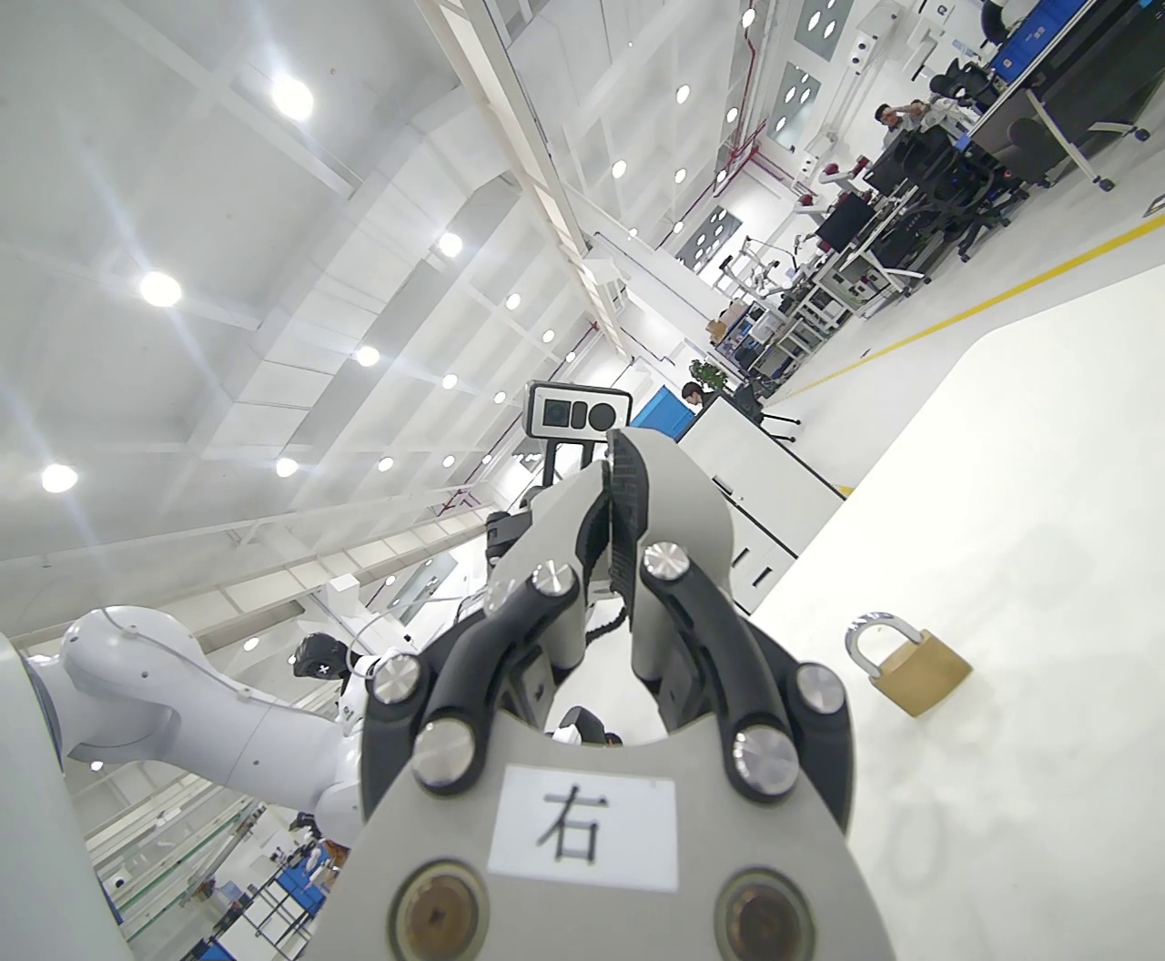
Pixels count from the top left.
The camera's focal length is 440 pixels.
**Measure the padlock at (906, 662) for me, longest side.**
approx. 2.5 in

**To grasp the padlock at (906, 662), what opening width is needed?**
approx. 1.8 in

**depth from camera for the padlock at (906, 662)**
approx. 9.2 in

